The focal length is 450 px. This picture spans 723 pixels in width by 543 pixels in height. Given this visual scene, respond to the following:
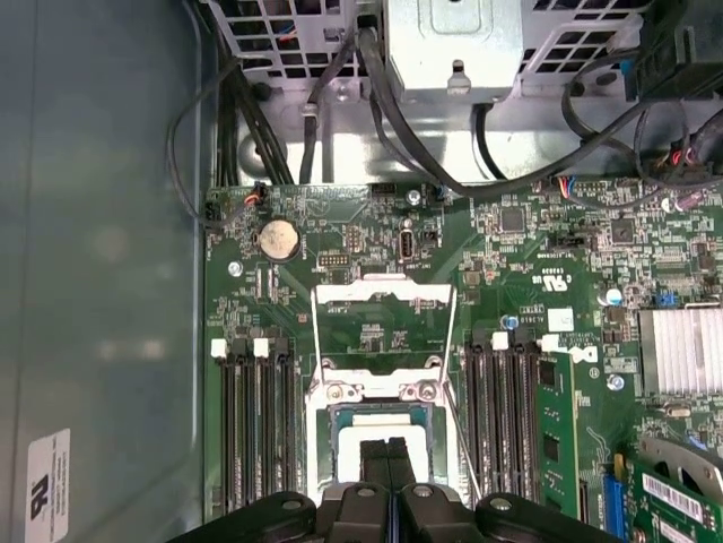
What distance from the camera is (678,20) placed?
16.7cm

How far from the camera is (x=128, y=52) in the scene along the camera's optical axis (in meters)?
0.168

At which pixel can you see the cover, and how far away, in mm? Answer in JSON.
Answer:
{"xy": [357, 292], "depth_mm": 229}

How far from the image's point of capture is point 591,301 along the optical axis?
0.762 feet

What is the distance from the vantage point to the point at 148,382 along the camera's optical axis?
177 mm

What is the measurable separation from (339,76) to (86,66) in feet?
0.456

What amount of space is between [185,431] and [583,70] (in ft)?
0.877

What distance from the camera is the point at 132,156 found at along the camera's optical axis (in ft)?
0.559

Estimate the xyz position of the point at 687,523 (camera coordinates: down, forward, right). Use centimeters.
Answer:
(9.5, 17.1, 12.7)

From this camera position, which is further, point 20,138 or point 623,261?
point 623,261

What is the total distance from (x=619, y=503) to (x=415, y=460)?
0.101 meters

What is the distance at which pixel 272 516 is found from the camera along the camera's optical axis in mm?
97

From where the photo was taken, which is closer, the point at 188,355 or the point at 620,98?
the point at 188,355

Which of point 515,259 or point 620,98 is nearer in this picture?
point 515,259

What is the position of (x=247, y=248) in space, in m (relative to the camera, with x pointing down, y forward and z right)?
(-0.015, 0.236, -0.059)

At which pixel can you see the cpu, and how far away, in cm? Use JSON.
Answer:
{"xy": [380, 423], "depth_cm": 22.0}

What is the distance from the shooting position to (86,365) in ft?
0.451

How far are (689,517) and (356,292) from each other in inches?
6.46

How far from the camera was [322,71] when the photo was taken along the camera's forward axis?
24.4 centimetres
